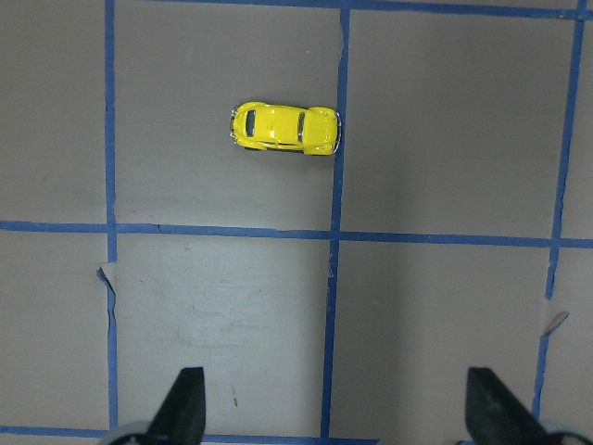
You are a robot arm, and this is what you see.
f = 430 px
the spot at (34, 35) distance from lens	43.4 centimetres
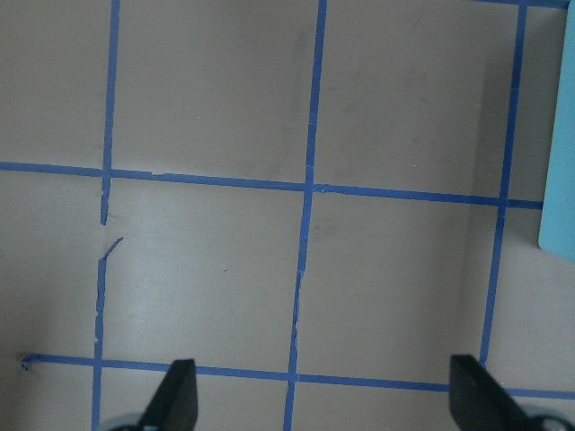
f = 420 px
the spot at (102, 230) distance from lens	51.1 centimetres
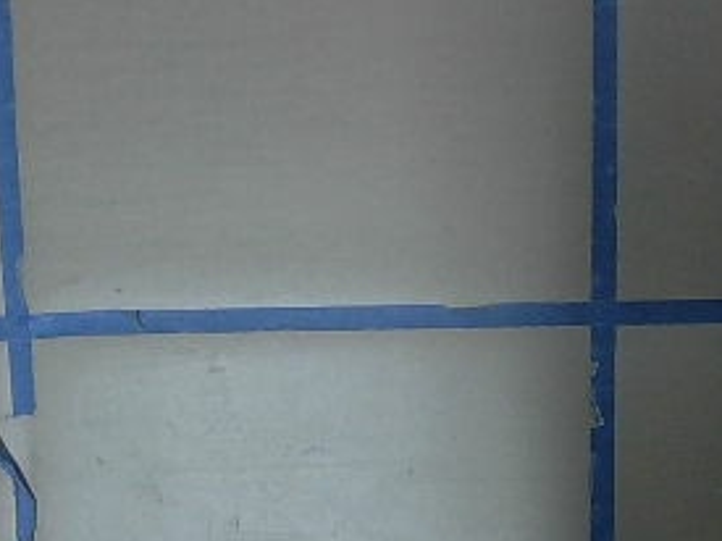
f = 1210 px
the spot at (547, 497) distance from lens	49.3 centimetres
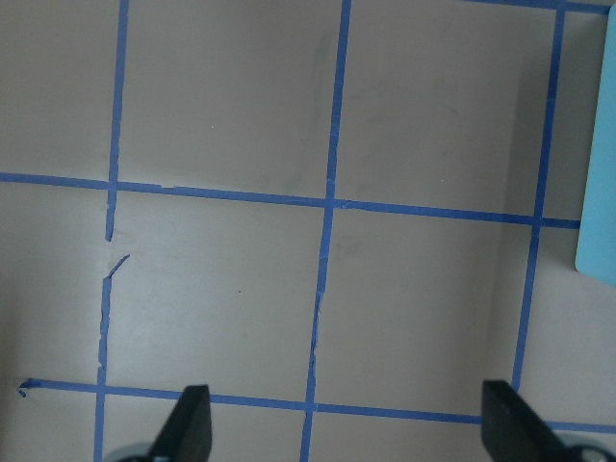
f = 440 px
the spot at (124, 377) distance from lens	52.2 centimetres
